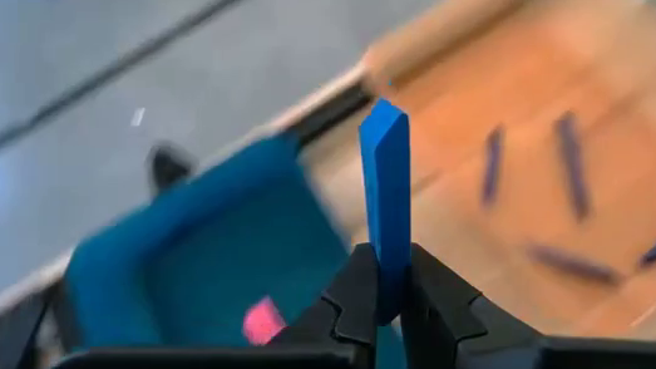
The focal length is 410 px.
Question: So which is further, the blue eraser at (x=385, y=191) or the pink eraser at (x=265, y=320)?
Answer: pink eraser

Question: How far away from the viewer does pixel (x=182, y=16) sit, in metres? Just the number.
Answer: 1.682

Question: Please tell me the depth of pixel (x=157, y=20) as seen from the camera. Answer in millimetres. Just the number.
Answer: 1710

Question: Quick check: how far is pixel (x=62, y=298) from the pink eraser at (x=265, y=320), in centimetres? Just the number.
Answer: 19.0

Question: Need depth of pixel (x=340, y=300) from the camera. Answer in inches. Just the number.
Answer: 2.9

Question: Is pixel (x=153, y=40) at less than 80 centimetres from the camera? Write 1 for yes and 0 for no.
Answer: 0

